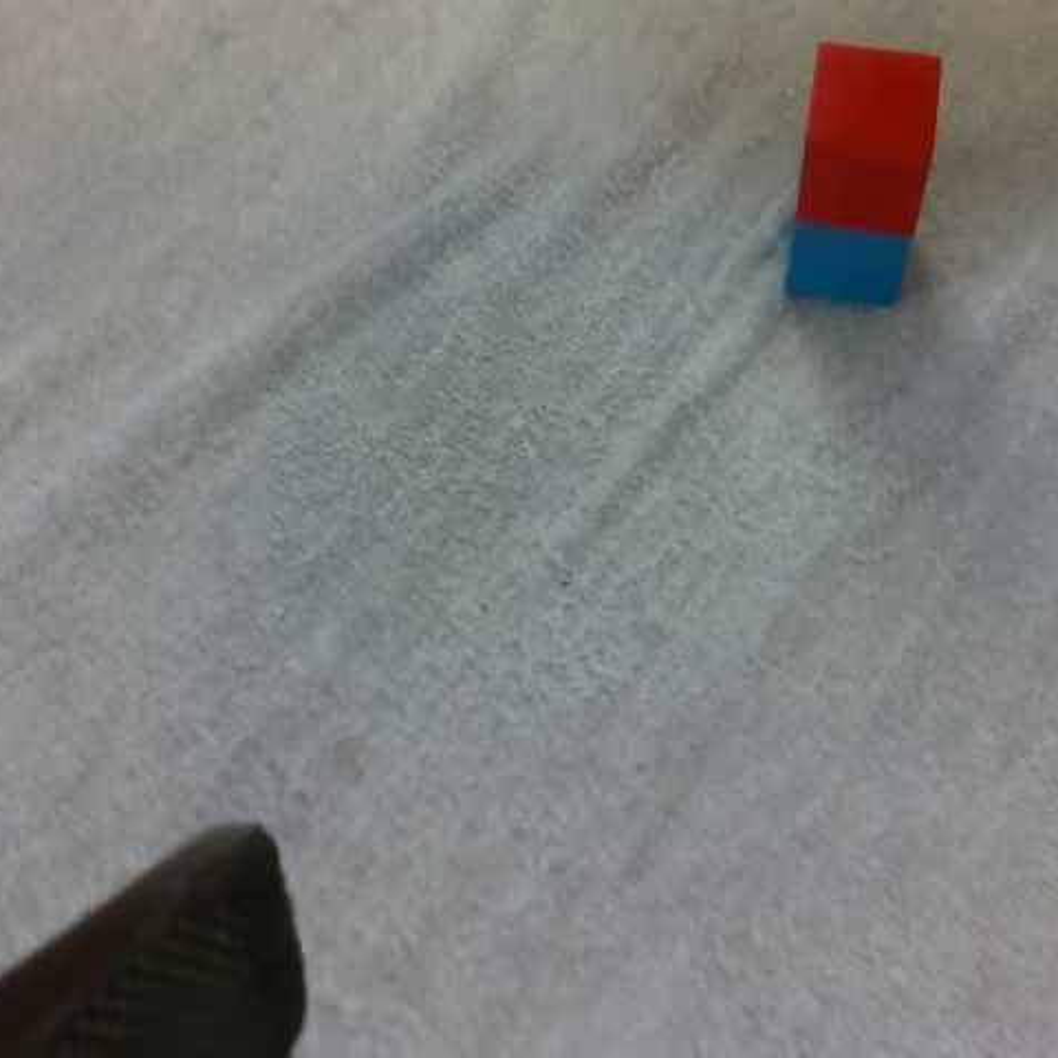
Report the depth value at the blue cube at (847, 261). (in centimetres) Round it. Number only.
45

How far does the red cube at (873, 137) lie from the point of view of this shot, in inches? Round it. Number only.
16

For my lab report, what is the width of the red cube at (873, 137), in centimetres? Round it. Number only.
4

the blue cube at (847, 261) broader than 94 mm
No

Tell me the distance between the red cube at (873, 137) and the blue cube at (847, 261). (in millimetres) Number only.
49

